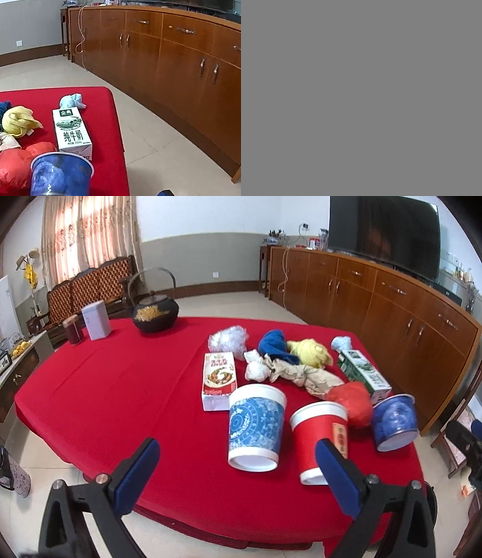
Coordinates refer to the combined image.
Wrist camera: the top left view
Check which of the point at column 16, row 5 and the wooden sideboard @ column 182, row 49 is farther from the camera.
the point at column 16, row 5
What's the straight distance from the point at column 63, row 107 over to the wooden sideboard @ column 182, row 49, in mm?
898 millimetres
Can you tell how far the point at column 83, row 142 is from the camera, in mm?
285 millimetres
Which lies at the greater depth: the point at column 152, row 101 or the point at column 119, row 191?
the point at column 152, row 101
